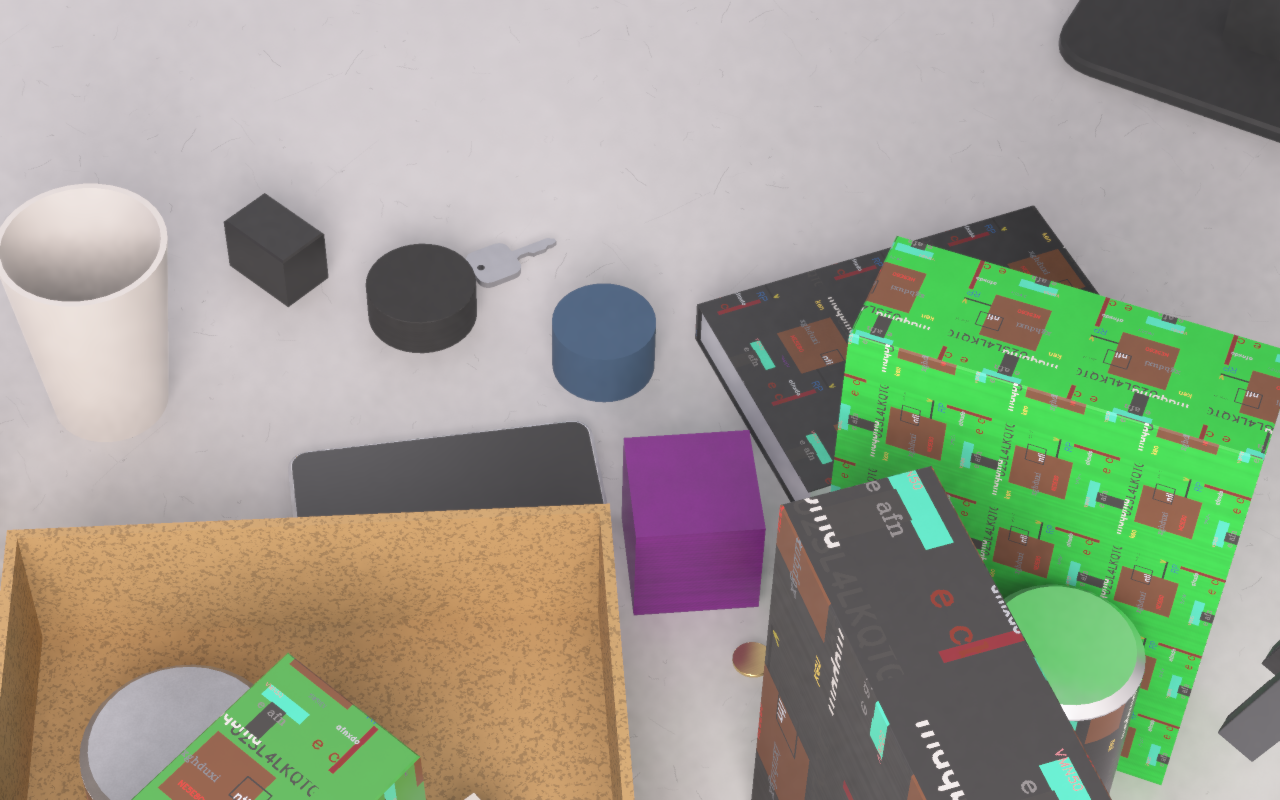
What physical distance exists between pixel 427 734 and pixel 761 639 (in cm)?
15.9

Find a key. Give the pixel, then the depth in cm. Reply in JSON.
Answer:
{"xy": [503, 261], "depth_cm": 133.1}

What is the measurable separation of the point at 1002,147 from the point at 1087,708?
0.463m

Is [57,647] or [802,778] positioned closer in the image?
[802,778]

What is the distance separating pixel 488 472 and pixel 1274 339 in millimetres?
404

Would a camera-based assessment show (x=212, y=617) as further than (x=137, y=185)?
No

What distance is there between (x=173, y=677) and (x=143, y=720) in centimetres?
2.4

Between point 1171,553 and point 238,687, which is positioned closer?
point 1171,553

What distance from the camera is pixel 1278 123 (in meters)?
1.403

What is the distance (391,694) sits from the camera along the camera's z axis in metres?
1.155

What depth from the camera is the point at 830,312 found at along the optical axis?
4.205 ft

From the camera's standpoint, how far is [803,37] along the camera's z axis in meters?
1.456

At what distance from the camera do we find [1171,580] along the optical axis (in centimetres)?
103.6

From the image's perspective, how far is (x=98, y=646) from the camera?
1.169m

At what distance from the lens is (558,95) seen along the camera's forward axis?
4.659 ft

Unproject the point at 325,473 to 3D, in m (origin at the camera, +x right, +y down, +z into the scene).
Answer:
(-0.149, 0.035, 1.231)

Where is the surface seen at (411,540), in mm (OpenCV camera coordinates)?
(-100, 61, 1139)

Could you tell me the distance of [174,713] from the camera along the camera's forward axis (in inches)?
43.48
